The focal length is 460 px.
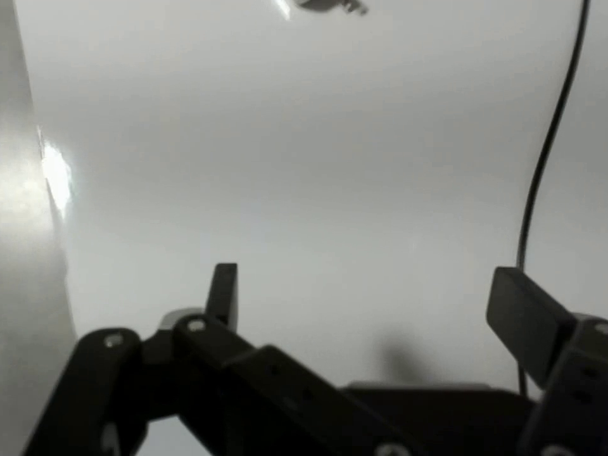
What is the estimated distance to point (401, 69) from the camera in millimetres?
317

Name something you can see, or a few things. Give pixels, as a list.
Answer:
- cable [549,139]

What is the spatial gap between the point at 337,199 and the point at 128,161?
13.9 cm

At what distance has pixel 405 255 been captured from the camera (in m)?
0.302

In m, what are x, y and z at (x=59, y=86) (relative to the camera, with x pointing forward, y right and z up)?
(0.303, -0.163, 0.094)

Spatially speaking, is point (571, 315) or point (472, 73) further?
point (472, 73)

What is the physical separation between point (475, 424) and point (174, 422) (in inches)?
9.34

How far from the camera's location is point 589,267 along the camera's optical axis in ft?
1.004

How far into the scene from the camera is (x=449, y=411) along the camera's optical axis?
0.091 meters

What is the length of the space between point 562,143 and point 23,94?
1.176ft

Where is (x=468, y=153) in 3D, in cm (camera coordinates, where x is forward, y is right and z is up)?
(31.3, 10.9, 4.9)

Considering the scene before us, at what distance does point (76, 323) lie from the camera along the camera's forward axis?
284mm

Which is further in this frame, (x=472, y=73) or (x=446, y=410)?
(x=472, y=73)

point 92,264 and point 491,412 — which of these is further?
point 92,264

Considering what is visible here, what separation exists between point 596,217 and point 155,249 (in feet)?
0.935

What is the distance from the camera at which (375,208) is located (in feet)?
0.999

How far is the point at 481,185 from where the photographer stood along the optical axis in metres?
0.310

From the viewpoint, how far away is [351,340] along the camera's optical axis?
0.293 metres
